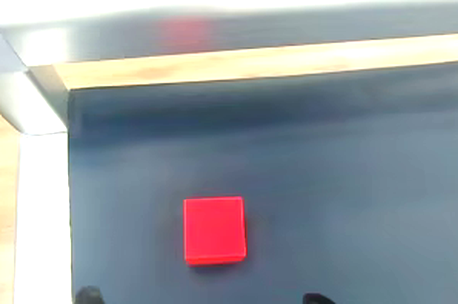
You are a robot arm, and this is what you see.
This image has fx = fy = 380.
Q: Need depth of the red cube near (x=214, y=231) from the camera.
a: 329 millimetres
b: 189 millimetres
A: b: 189 millimetres
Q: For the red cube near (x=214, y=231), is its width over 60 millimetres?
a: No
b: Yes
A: a: No
